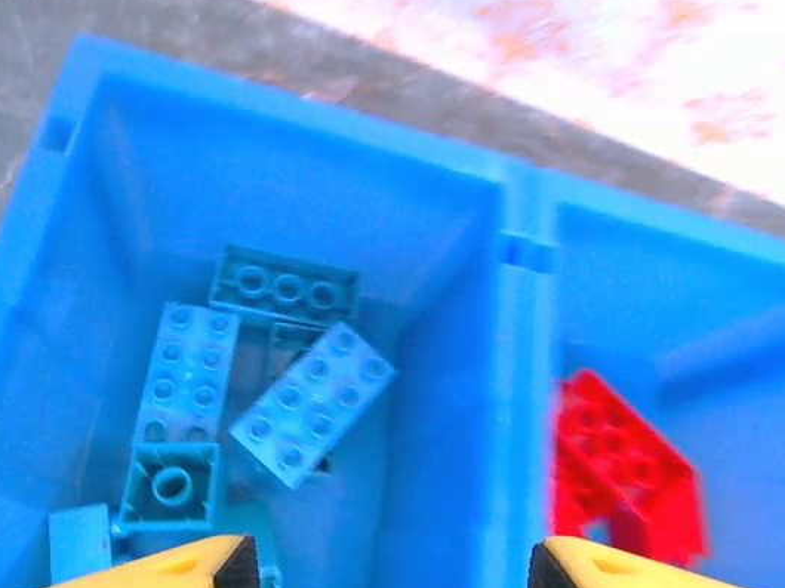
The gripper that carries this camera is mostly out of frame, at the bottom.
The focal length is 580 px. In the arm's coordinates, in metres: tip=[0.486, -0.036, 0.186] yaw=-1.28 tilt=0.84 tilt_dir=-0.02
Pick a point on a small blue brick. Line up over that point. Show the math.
Small blue brick: pixel (296, 421)
Going straight down, the gripper lands at: (281, 556)
Gap right in the image: about 0.002 m
Gap up in the image: about 0.048 m
Image right, in the arm's axes = (cos(yaw), sin(yaw)) = (cos(-1.28), sin(-1.28)) = (0.287, -0.958)
Image up, in the arm's axes = (-sin(yaw), cos(yaw)) = (0.958, 0.287)
Move = gap right * image right + gap up * image up = 0.002 * (0.287, -0.958) + 0.048 * (0.958, 0.287) = (0.047, 0.012) m
Goal = tip + move = (0.486, -0.036) + (0.047, 0.012) = (0.533, -0.024) m
Length of the move = sqrt(0.047^2 + 0.012^2) = 0.049 m
Lined up before moving (within 0.02 m)? 0.049 >= 0.02, so no
